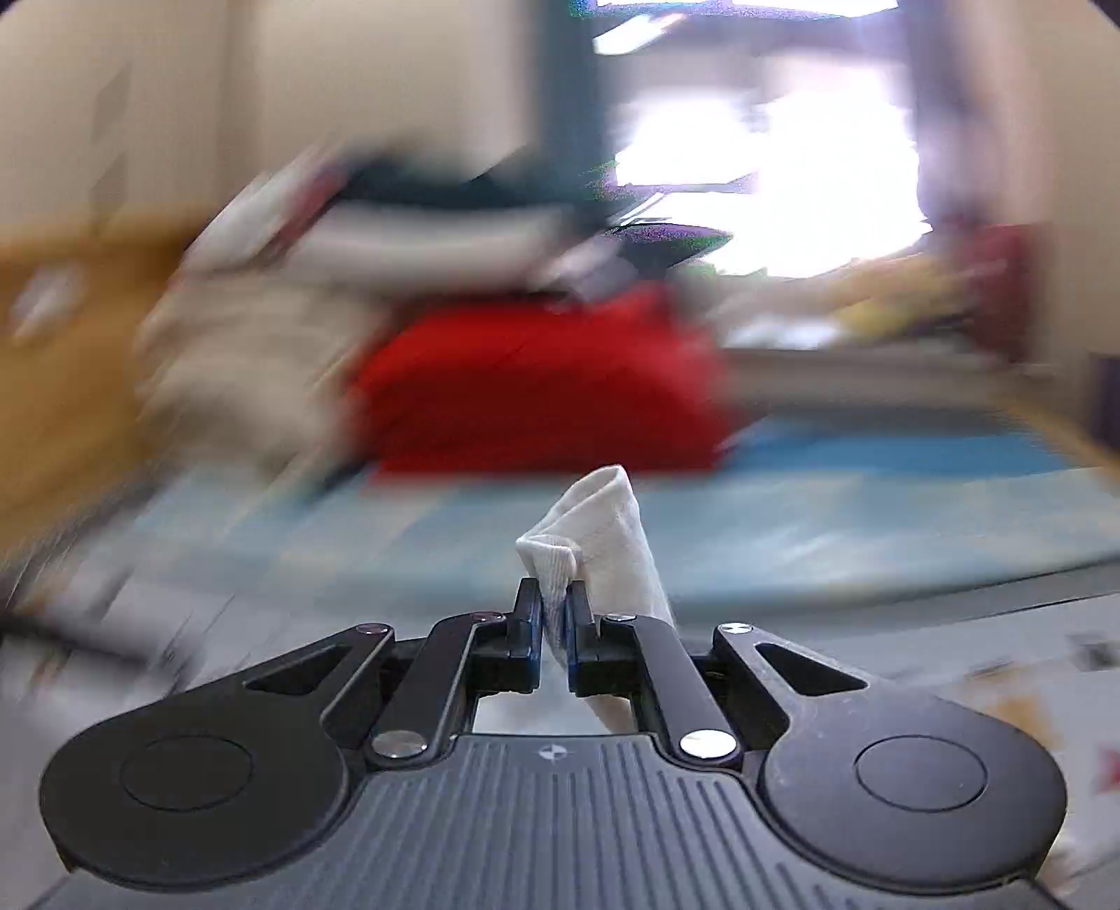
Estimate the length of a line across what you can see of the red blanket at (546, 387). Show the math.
Real size ≈ 27.2 cm
Endpoints: (538, 301), (555, 473)
Apparent size = √((555 - 538)² + (473 - 301)²) = 173 px
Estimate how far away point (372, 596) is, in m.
0.558
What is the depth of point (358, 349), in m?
0.824
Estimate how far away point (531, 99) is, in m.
1.453
